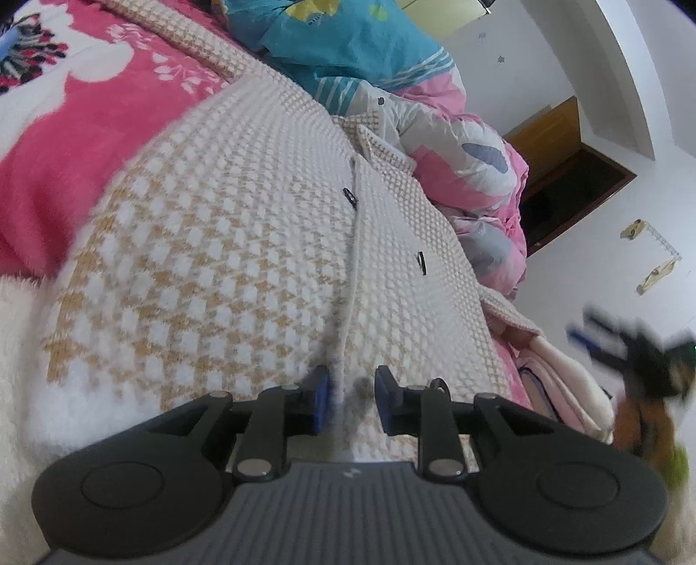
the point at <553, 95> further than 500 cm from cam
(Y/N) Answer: N
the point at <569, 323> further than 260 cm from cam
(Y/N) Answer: N
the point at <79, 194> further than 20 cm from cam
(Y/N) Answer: N
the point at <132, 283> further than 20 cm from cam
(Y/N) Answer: N
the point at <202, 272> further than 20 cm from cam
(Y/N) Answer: N
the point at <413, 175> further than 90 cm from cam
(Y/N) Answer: N
